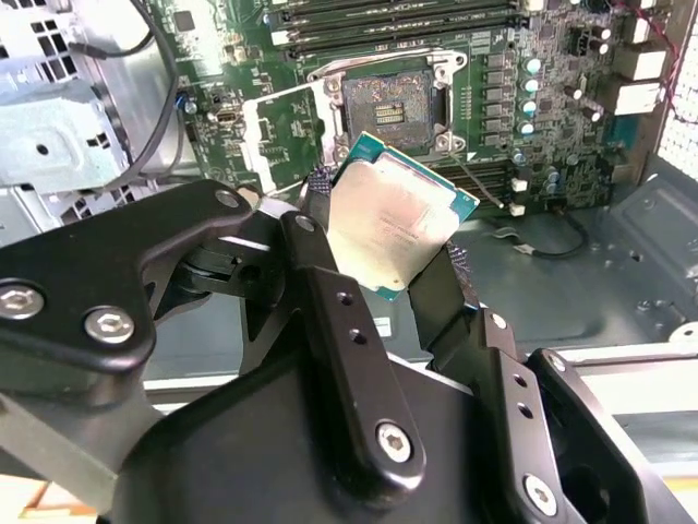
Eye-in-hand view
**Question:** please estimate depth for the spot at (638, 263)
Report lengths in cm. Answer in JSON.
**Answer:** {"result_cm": 25.1}

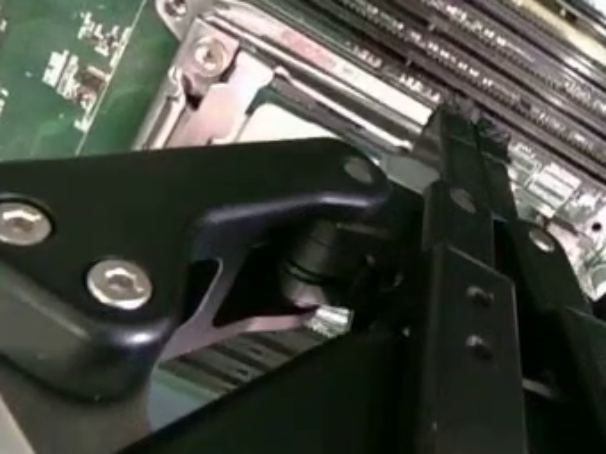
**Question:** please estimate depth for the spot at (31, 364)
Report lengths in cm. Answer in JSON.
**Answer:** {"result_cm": 7.4}

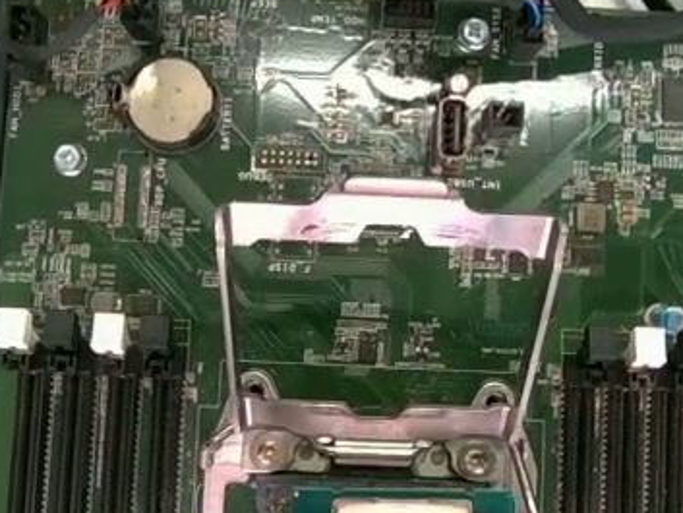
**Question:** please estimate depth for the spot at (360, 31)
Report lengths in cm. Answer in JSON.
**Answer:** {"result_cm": 18.6}

